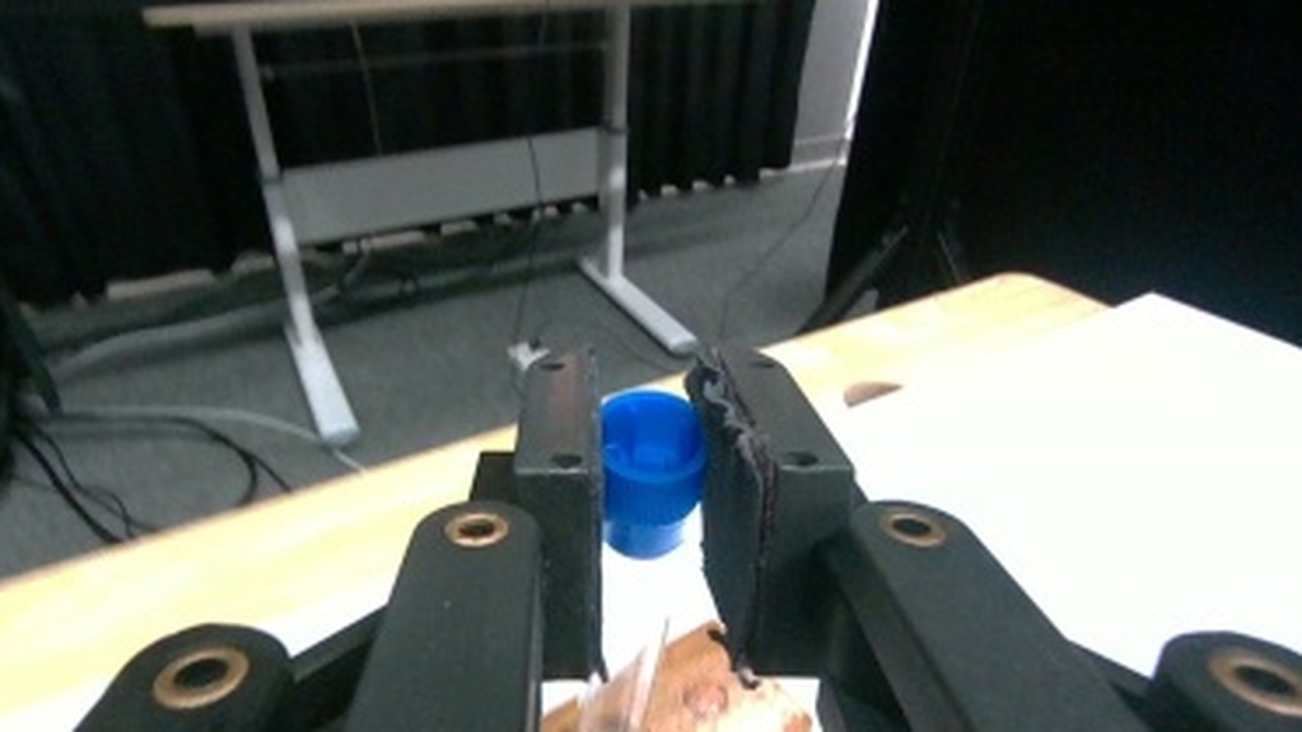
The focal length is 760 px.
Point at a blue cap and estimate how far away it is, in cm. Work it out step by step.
Pixel: (652, 429)
Edges: (654, 394), (654, 555)
Size in the image = 555 - 394 = 161 px
Actual size ~ 2.0 cm
Distance from the camera = focal length * actual size / size in the image = 760 * 2.0 / 161 = 9.4 cm
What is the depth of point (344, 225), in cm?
157.4
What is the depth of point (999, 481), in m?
0.369
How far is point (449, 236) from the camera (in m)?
2.149
